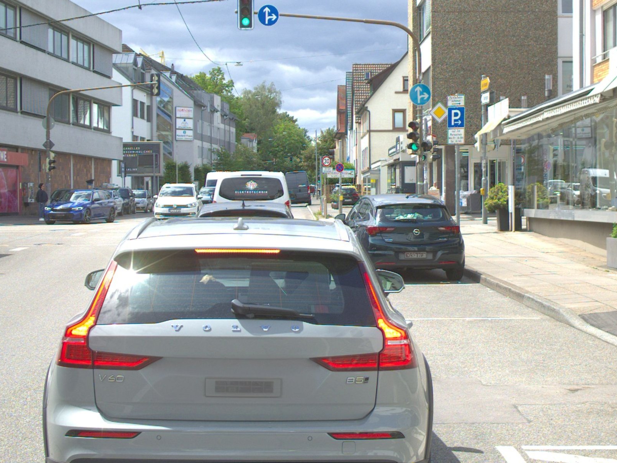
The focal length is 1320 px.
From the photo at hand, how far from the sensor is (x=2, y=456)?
812cm

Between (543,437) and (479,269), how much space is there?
14604mm

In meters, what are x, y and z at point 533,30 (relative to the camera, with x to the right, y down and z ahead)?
(9.04, -8.01, 53.07)

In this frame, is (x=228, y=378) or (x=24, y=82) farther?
(x=24, y=82)

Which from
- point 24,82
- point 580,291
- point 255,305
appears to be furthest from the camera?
point 24,82

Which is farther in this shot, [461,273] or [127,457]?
[461,273]

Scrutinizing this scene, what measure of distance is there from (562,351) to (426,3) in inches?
1986

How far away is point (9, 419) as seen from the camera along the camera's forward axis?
943 cm

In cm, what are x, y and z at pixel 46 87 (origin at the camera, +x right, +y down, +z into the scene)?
(-1400, -766, 7030)

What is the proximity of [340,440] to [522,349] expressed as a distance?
833 cm

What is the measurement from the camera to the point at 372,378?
5.73m

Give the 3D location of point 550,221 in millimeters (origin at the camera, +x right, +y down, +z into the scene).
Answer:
(6110, -249, 33452)

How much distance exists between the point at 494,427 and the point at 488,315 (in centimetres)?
774

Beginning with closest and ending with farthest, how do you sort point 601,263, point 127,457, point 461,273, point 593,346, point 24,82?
point 127,457 → point 593,346 → point 461,273 → point 601,263 → point 24,82

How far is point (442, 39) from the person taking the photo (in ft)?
175

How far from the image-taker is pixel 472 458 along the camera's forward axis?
8224mm

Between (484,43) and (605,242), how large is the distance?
90.9 ft

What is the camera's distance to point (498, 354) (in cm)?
1336

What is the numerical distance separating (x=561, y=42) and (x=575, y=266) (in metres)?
31.1

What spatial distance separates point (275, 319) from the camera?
289 inches

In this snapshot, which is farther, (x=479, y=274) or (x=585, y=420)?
(x=479, y=274)

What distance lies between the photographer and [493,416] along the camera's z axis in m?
9.72

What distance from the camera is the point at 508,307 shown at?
711 inches
